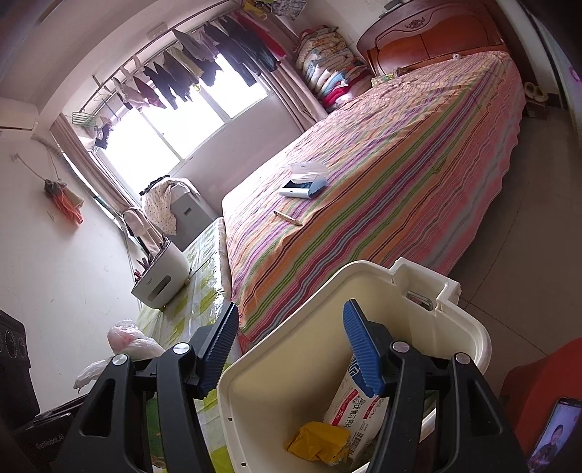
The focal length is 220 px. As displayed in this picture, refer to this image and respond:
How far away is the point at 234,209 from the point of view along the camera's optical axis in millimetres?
954

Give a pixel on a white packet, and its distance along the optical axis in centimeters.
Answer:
(349, 404), 18.8 centimeters

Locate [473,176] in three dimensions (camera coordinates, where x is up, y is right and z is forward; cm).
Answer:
(19.6, 49.9, 43.9)

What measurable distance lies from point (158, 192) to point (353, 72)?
7.992 ft

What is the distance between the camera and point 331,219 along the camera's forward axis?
0.371 meters

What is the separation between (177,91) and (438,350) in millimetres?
2721

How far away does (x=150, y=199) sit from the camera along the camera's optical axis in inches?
75.54

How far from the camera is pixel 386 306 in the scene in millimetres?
220

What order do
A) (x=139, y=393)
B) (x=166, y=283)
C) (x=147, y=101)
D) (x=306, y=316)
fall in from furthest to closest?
(x=147, y=101), (x=166, y=283), (x=306, y=316), (x=139, y=393)

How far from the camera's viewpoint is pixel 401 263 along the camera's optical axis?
18.1 centimetres

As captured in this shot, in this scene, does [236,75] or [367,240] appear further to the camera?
[236,75]

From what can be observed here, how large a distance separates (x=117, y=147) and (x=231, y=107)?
1620 mm

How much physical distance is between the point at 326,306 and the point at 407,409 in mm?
182

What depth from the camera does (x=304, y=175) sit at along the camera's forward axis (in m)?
0.474

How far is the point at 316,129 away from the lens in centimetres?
128.7

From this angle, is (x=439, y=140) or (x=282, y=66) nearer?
(x=439, y=140)

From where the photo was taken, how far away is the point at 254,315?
35.0 cm

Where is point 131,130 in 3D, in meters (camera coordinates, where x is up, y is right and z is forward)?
(1.505, -2.057, 2.039)
